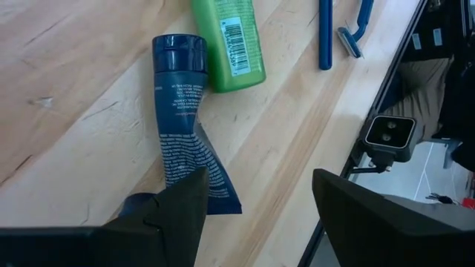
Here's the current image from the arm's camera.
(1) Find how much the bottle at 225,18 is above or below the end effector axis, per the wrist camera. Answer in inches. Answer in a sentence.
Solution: In the eye-in-hand camera, the up/down gap between the gripper's aim and the bottle at 225,18 is 2.8 inches up.
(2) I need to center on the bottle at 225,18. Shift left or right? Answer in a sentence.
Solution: The lateral correction needed for the bottle at 225,18 is to the left.
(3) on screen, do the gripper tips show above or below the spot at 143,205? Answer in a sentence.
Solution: In the camera image, the gripper tips are above the spot at 143,205.
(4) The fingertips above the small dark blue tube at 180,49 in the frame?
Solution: No.
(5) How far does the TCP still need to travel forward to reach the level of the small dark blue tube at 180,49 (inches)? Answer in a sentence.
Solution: To be level with the small dark blue tube at 180,49, the gripper must still advance 1.0 inches.
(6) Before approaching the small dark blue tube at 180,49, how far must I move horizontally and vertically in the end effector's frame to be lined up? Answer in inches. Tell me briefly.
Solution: Move the gripper 1.5 inches left and 2.2 inches up.
